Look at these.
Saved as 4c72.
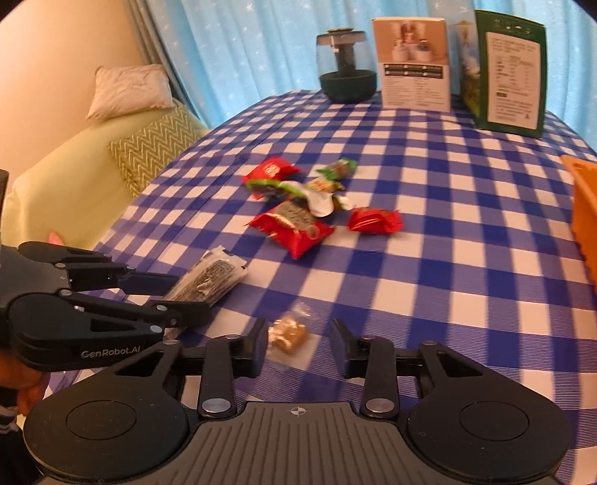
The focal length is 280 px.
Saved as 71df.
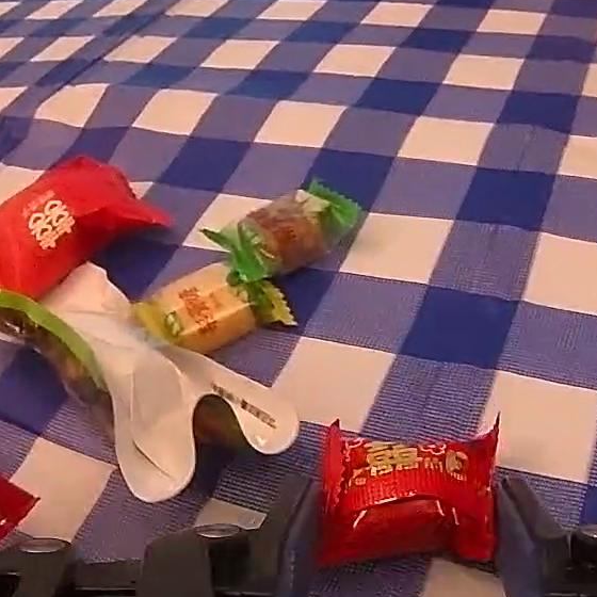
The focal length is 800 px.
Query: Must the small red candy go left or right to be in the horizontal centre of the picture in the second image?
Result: right
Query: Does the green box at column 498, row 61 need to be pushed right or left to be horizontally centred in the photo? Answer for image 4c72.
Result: left
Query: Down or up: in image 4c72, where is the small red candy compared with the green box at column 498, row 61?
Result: down
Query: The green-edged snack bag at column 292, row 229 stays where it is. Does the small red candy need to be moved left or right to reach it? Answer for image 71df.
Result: right
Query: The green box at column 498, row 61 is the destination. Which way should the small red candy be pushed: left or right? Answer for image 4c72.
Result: right
